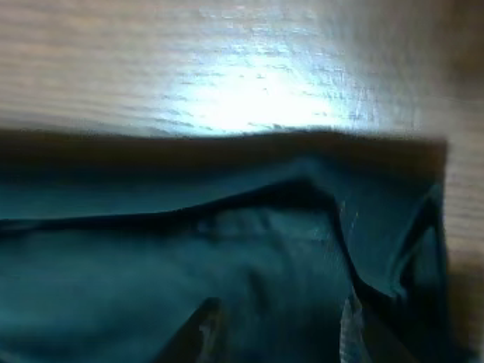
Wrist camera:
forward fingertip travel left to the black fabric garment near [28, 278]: 76 mm.
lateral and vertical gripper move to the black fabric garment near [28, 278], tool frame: Left 105 mm / down 47 mm.
